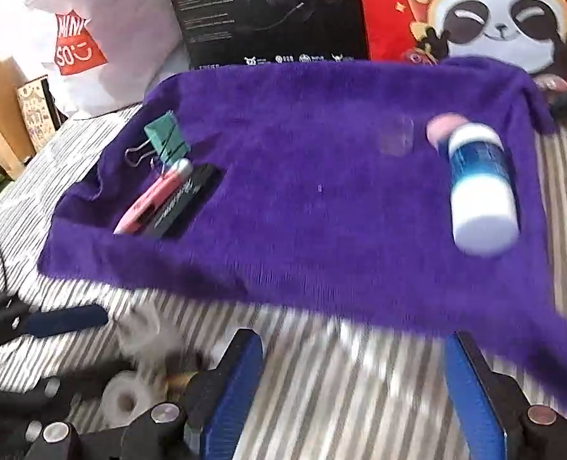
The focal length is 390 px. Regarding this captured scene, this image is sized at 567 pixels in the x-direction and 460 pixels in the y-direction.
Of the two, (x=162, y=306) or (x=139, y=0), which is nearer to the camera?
(x=162, y=306)

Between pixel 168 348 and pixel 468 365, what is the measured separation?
0.161 metres

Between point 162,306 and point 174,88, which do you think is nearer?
point 162,306

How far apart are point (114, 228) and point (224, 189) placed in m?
0.099

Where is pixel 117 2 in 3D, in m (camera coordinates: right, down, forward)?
(-0.185, -0.235, 0.332)

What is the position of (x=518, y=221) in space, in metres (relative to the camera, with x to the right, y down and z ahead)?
(0.120, -0.005, 0.174)

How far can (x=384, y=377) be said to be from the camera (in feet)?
0.565

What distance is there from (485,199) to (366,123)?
13.8 cm

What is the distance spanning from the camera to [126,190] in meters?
0.313

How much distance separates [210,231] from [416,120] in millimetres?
174

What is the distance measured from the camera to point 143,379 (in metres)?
0.180

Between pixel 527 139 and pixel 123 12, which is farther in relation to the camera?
pixel 123 12

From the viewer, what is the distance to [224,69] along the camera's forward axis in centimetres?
35.2

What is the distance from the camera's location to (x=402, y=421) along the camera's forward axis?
15.6 cm

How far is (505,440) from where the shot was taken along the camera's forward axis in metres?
0.061

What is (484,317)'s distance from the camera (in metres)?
0.144

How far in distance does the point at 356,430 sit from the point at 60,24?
475mm

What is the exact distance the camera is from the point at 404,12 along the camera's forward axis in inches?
10.58

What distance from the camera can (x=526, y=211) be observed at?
0.561 feet

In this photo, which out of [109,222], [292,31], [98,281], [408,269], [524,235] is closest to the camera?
[524,235]

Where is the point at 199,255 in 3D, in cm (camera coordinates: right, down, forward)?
(-4.5, 1.3, 20.3)

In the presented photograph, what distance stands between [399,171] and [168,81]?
26.0cm

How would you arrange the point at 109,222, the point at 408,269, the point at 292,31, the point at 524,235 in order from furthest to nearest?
the point at 292,31
the point at 109,222
the point at 408,269
the point at 524,235
